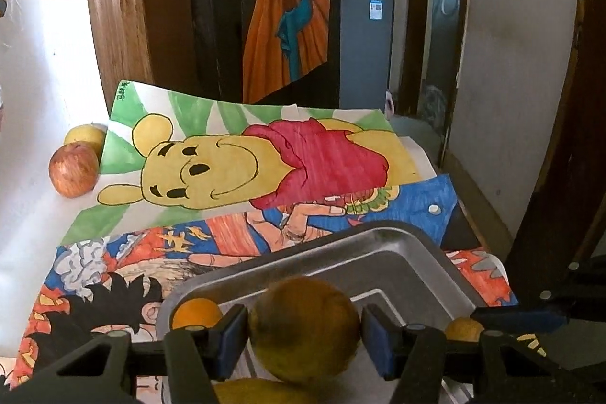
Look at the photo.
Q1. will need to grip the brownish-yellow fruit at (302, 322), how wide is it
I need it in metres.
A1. I'd put it at 0.047 m.

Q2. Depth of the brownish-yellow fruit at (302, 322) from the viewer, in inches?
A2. Estimated at 5.5 in.

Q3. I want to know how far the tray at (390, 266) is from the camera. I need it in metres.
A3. Somewhere near 0.255 m.

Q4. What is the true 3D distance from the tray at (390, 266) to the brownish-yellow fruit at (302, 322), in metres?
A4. Roughly 0.132 m.

